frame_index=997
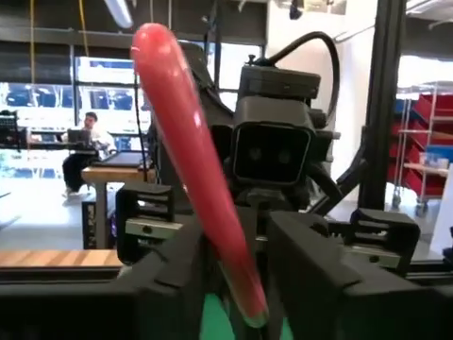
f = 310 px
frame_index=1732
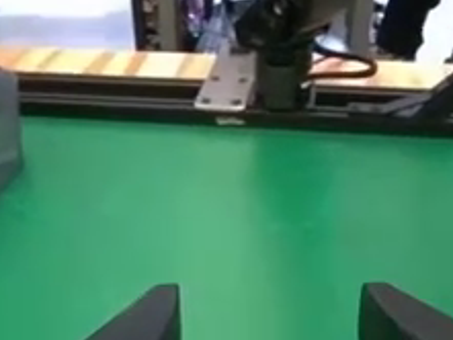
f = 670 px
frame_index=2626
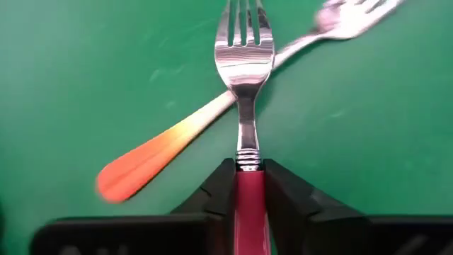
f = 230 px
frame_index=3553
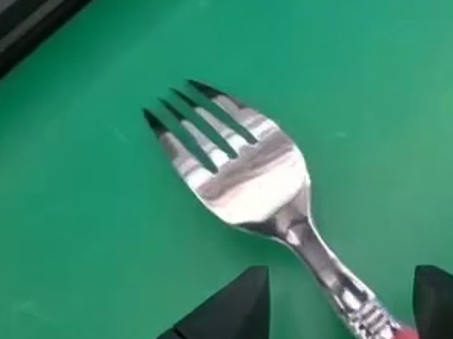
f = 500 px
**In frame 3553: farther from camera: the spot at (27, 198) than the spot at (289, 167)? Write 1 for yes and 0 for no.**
1

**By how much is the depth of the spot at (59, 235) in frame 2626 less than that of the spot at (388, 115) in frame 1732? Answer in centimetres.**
60 cm.

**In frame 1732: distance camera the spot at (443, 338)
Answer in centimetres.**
8 cm.

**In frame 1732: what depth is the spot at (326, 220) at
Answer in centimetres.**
52 cm.

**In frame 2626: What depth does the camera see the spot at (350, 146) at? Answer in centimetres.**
11 cm.

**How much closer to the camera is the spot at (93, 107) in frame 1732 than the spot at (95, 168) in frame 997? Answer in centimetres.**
118 cm.

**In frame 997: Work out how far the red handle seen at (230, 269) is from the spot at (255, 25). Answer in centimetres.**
477 cm.

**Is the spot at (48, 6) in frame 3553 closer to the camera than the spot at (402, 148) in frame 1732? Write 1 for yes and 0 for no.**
1

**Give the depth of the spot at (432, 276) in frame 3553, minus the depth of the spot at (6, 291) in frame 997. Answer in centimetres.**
6 cm.

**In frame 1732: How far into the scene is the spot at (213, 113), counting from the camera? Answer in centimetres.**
66 cm.

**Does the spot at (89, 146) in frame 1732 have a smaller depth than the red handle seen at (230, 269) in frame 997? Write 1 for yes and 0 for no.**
0

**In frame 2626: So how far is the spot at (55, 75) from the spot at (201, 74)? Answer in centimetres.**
9 cm.

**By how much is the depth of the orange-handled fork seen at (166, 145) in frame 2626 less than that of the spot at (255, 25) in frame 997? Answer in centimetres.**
424 cm.

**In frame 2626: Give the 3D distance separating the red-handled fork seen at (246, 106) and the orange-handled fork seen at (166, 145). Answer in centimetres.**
5 cm.

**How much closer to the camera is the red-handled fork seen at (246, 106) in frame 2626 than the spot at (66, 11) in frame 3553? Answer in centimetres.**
5 cm.

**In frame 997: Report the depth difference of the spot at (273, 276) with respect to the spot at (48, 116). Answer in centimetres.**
-392 cm.

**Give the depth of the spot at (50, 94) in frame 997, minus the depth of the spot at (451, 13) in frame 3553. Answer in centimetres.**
388 cm.

